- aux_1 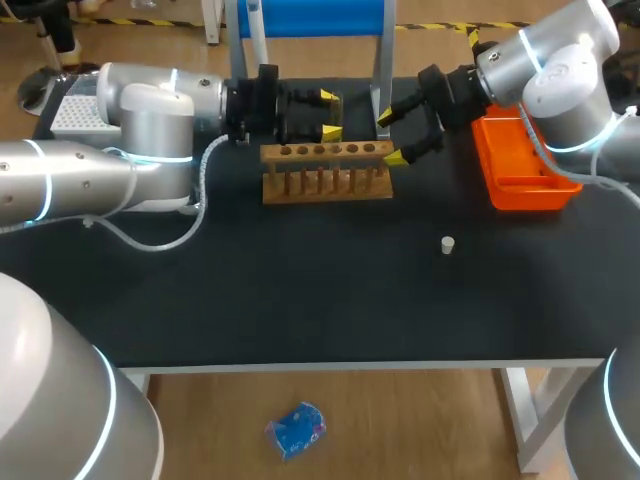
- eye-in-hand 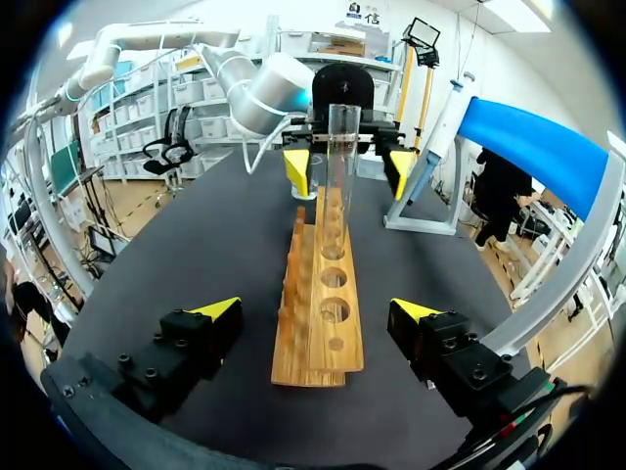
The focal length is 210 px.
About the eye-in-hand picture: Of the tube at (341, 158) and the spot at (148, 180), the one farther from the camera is the spot at (148, 180).
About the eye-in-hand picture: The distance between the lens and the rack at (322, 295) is 14.7 cm.
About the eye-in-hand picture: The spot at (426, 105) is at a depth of 149.4 cm.
